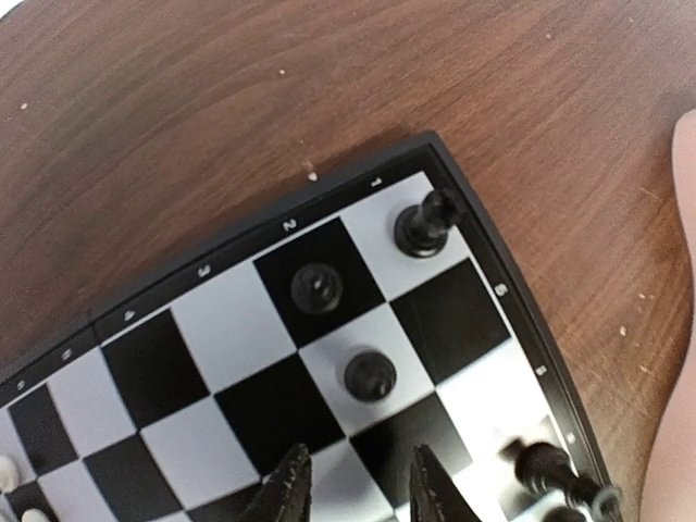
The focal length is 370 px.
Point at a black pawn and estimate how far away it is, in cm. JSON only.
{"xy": [371, 372], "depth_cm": 10.5}
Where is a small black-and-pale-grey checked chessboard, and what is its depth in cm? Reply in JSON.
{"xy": [163, 408], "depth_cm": 10.3}
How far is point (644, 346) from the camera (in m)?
0.136
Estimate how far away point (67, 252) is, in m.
0.123
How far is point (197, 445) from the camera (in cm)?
10.2
